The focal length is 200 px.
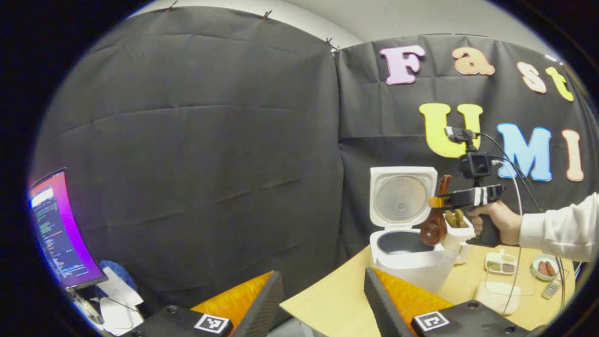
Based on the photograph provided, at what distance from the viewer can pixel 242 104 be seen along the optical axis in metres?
0.802

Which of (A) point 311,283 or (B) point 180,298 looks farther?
(A) point 311,283

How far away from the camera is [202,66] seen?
0.656 m

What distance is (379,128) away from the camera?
1.071 m

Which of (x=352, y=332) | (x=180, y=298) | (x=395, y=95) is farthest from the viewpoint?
(x=395, y=95)

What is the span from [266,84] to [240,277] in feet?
3.446

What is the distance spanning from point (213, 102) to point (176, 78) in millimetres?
217

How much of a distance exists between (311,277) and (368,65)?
1.626 metres

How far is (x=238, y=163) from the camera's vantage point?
792 mm

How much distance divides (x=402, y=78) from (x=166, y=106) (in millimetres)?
1217

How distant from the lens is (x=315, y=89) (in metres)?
1.099

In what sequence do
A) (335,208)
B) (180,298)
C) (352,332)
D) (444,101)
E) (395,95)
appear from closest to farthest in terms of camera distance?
(352,332) → (180,298) → (444,101) → (395,95) → (335,208)

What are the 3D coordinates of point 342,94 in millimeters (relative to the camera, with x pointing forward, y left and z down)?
(1233, -277, -587)

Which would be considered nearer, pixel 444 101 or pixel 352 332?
pixel 352 332

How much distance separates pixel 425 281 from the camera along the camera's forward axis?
1.149 ft

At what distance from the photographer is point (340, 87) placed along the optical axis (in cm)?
123.7

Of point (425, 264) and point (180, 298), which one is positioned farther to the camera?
point (180, 298)

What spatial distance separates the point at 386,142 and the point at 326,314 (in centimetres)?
100.8

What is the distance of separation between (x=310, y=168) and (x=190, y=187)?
63.5 centimetres

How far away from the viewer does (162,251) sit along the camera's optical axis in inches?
21.34

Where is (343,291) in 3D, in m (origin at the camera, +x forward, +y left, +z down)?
(0.520, -0.137, 0.467)

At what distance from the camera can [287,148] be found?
0.966 m

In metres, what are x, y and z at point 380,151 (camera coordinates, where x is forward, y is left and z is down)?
(1.062, -0.472, -0.119)
